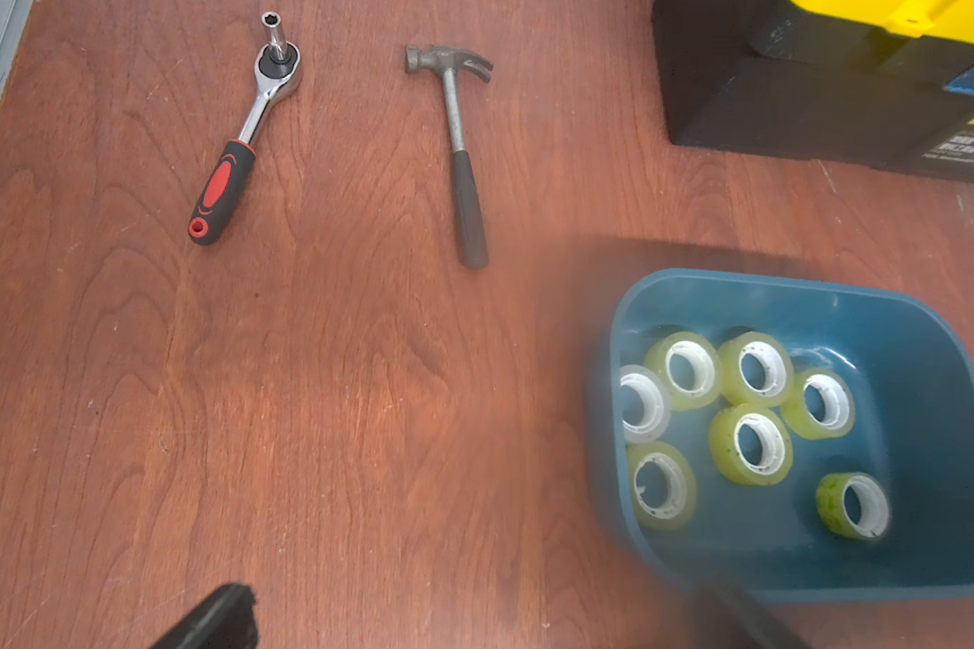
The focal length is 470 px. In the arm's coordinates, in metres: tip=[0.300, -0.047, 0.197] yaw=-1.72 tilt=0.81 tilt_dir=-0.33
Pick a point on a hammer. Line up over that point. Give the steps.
Hammer: at (459, 154)
Spot straight below the gripper: (420, 529)
Gap right in the picture: about 0.019 m
Gap up in the picture: about 0.233 m
Picture right, in the arm's axes = (cos(yaw), sin(yaw)) = (cos(-1.72), sin(-1.72)) = (-0.149, -0.989)
Picture up, in the arm's axes = (-sin(yaw), cos(yaw)) = (0.989, -0.149)
Move = gap right * picture right + gap up * picture up = 0.019 * (-0.149, -0.989) + 0.233 * (0.989, -0.149) = (0.228, -0.054) m
New position = tip + move = (0.300, -0.047) + (0.228, -0.054) = (0.528, -0.101) m
Distance to move = sqrt(0.228^2 + (-0.054)^2) = 0.234 m
Lined up before moving (within 0.02 m)? 0.234 >= 0.02, so no
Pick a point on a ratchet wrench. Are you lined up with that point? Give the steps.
Ratchet wrench: at (246, 133)
Spot straight below the gripper: (420, 529)
Gap right in the picture: about -0.124 m
Gap up in the picture: about 0.231 m
Picture right, in the arm's axes = (cos(yaw), sin(yaw)) = (cos(-1.72), sin(-1.72)) = (-0.149, -0.989)
Picture up, in the arm's axes = (-sin(yaw), cos(yaw)) = (0.989, -0.149)
Move = gap right * picture right + gap up * picture up = -0.124 * (-0.149, -0.989) + 0.231 * (0.989, -0.149) = (0.247, 0.088) m
New position = tip + move = (0.300, -0.047) + (0.247, 0.088) = (0.547, 0.041) m
Distance to move = sqrt(0.247^2 + 0.088^2) = 0.262 m
Lined up (within 0.02 m)? 0.262 >= 0.02, so no
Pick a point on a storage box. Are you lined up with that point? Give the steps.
Storage box: at (946, 407)
Spot straight below the gripper: (420, 529)
Gap right in the picture: about 0.333 m
Gap up in the picture: about 0.067 m
Picture right, in the arm's axes = (cos(yaw), sin(yaw)) = (cos(-1.72), sin(-1.72)) = (-0.149, -0.989)
Picture up, in the arm's axes = (-sin(yaw), cos(yaw)) = (0.989, -0.149)
Move = gap right * picture right + gap up * picture up = 0.333 * (-0.149, -0.989) + 0.067 * (0.989, -0.149) = (0.017, -0.339) m
New position = tip + move = (0.300, -0.047) + (0.017, -0.339) = (0.317, -0.386) m
Distance to move = sqrt(0.017^2 + (-0.339)^2) = 0.339 m
Lined up (within 0.02 m)? 0.339 >= 0.02, so no
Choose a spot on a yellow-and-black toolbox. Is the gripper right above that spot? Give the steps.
Yellow-and-black toolbox: at (903, 44)
Spot straight below the gripper: (420, 529)
Gap right in the picture: about 0.264 m
Gap up in the picture: about 0.250 m
Picture right, in the arm's axes = (cos(yaw), sin(yaw)) = (cos(-1.72), sin(-1.72)) = (-0.149, -0.989)
Picture up, in the arm's axes = (-sin(yaw), cos(yaw)) = (0.989, -0.149)
Move = gap right * picture right + gap up * picture up = 0.264 * (-0.149, -0.989) + 0.250 * (0.989, -0.149) = (0.208, -0.298) m
New position = tip + move = (0.300, -0.047) + (0.208, -0.298) = (0.508, -0.345) m
Distance to move = sqrt(0.208^2 + (-0.298)^2) = 0.363 m
Lined up (within 0.02 m)? 0.363 >= 0.02, so no
